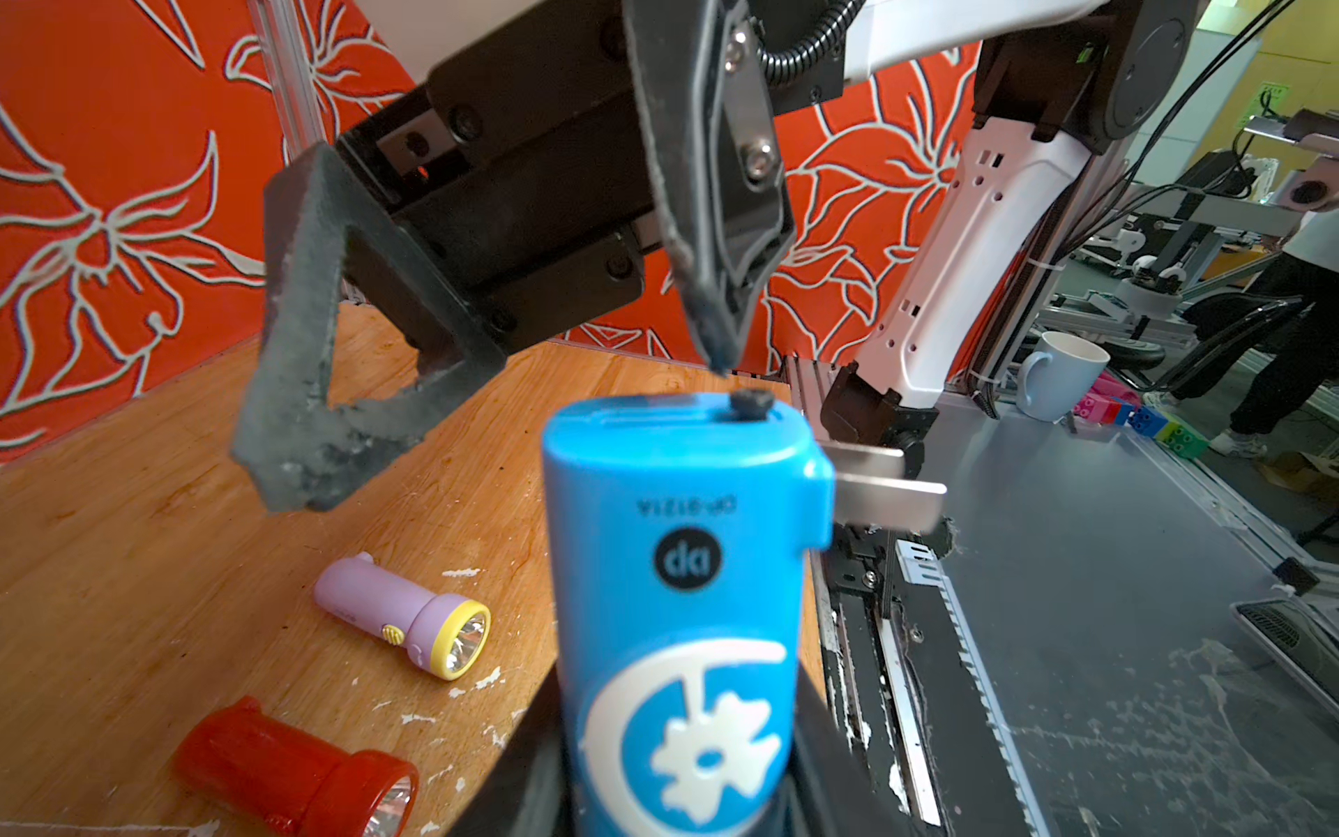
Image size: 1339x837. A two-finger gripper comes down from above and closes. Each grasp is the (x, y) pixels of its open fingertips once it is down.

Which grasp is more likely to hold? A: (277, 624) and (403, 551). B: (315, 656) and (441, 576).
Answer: B

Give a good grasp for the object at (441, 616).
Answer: [[366, 679], [438, 575]]

